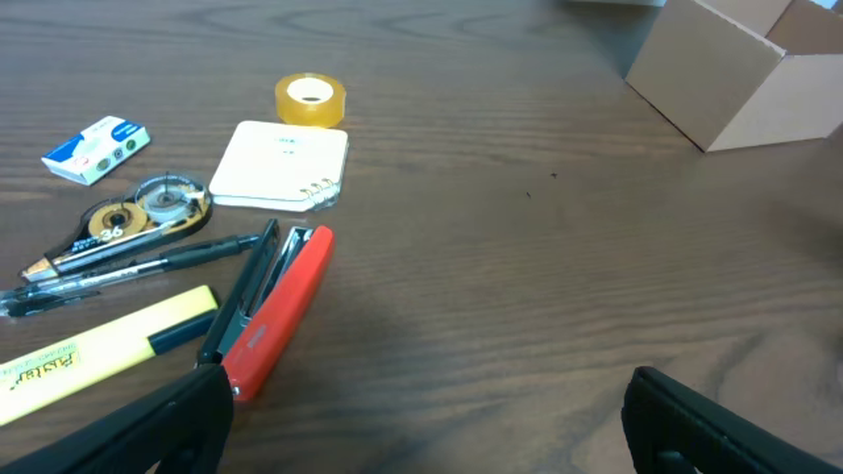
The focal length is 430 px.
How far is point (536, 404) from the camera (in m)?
0.225
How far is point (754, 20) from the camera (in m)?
0.481
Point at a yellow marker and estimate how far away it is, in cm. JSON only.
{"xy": [48, 374], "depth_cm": 18.5}
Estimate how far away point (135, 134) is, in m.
0.286
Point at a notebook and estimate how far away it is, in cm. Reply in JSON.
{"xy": [282, 163], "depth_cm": 29.2}
